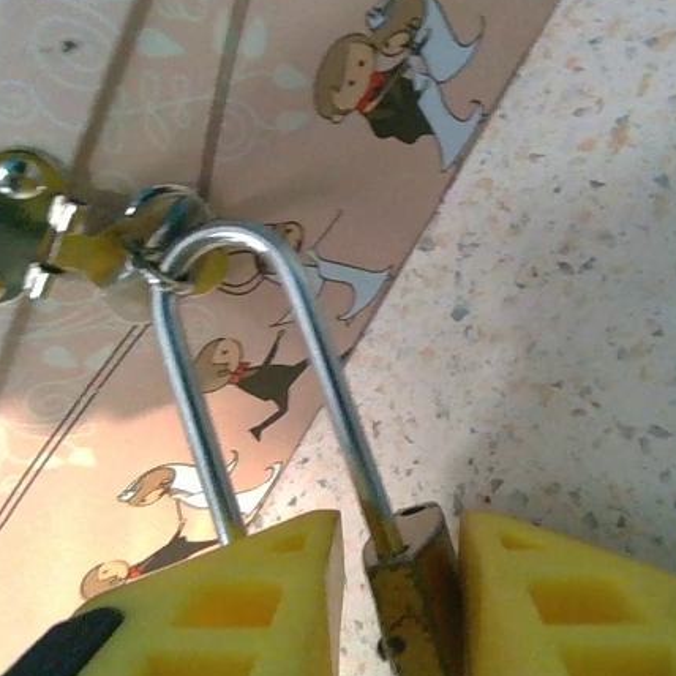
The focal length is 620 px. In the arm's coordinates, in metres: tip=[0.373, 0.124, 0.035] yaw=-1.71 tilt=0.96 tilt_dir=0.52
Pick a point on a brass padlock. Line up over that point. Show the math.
Brass padlock: at (419, 607)
Spot straight below the gripper: (401, 542)
Offset right in the picture ≈ 0.007 m
Offset up in the picture ≈ -0.007 m
Picture right, in the arm's axes = (cos(yaw), sin(yaw)) = (cos(-1.71), sin(-1.71)) = (-0.139, -0.990)
Picture up, in the arm's axes = (-sin(yaw), cos(yaw)) = (0.990, -0.139)
Move = offset right × picture right + offset up × picture up = 0.007 × (-0.139, -0.990) + (-0.007) × (0.990, -0.139) = (-0.008, -0.006) m
Target = tip + move = (0.373, 0.124) + (-0.008, -0.006) = (0.365, 0.118) m
Distance to move = √((-0.008)² + (-0.006)²) = 0.010 m
Already lined up (within 0.02 m)? 0.010 < 0.02, so yes
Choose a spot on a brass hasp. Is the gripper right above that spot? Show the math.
Brass hasp: at (27, 228)
Spot straight below the gripper: (401, 542)
Offset right in the picture ≈ -0.022 m
Offset up in the picture ≈ 0.042 m
Picture right, in the arm's axes = (cos(yaw), sin(yaw)) = (cos(-1.71), sin(-1.71)) = (-0.139, -0.990)
Picture up, in the arm's axes = (-sin(yaw), cos(yaw)) = (0.990, -0.139)
Move = offset right × picture right + offset up × picture up = -0.022 × (-0.139, -0.990) + 0.042 × (0.990, -0.139) = (0.045, 0.016) m
Target = tip + move = (0.373, 0.124) + (0.045, 0.016) = (0.418, 0.140) m
Distance to move = √(0.045² + 0.016²) = 0.048 m
Lined up (within 0.02 m)? 0.048 ≥ 0.02, so no
